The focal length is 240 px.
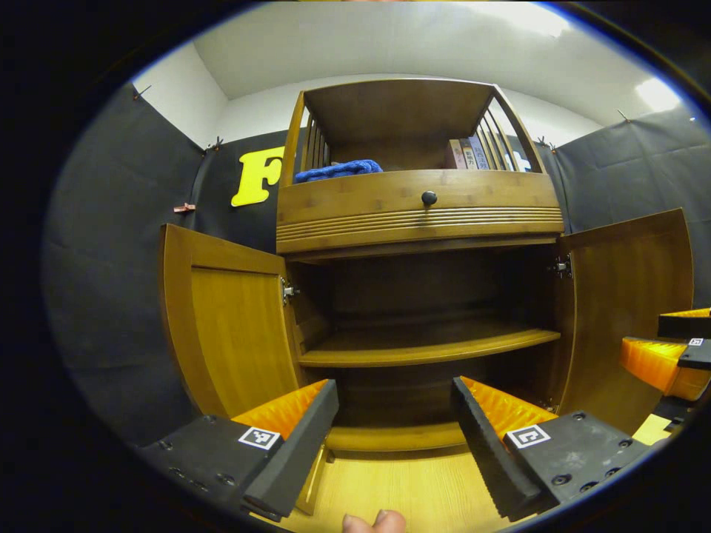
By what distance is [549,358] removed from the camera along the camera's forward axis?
0.348m

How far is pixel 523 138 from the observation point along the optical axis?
37.8 centimetres

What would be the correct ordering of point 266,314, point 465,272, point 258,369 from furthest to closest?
point 465,272, point 266,314, point 258,369

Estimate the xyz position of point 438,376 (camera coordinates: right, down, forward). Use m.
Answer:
(0.274, 0.437, 0.705)

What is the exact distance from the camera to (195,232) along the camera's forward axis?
0.590 feet

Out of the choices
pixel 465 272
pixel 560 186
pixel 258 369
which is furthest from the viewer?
pixel 560 186

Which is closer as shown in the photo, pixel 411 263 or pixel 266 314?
pixel 266 314

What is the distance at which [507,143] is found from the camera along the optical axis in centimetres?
47.5

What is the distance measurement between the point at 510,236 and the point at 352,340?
0.447 meters

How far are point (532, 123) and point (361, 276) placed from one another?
153.6 cm

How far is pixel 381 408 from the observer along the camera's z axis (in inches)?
24.25

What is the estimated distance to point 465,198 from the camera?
0.373 m

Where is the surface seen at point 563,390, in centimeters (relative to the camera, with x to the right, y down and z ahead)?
(40.7, 29.3, 27.4)

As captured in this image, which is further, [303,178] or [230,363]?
[303,178]

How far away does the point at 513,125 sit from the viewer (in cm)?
39.9

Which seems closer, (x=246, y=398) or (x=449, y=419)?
(x=246, y=398)

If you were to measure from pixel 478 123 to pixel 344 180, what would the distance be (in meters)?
0.633

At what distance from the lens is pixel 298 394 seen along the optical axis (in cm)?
12.4

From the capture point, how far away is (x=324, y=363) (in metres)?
0.410

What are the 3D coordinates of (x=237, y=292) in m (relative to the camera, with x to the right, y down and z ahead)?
(-0.144, 0.034, 0.260)

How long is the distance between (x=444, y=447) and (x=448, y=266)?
0.600 meters

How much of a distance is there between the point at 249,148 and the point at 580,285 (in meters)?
1.339

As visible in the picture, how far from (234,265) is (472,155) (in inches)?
28.46
